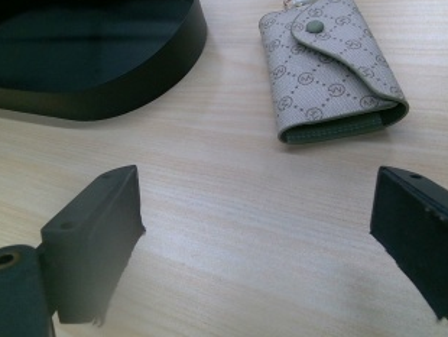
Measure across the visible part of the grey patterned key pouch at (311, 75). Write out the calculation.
Physical size ≈ 6.0 cm
Endpoints: (272, 91), (379, 50)
Apparent size = √((379 − 272)² + (91 − 50)²) = 115 px
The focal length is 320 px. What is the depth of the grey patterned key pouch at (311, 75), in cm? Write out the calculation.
Depth = focal length × physical size / apparent size = 320 × 6.0 / 115 = 16.7 cm
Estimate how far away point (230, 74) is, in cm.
22.0
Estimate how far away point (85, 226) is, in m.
0.066
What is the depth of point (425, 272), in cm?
7.6
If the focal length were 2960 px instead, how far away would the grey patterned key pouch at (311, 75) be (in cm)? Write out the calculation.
Depth = focal length × physical size / apparent size = 2960 × 6.0 / 115 = 154.4 cm
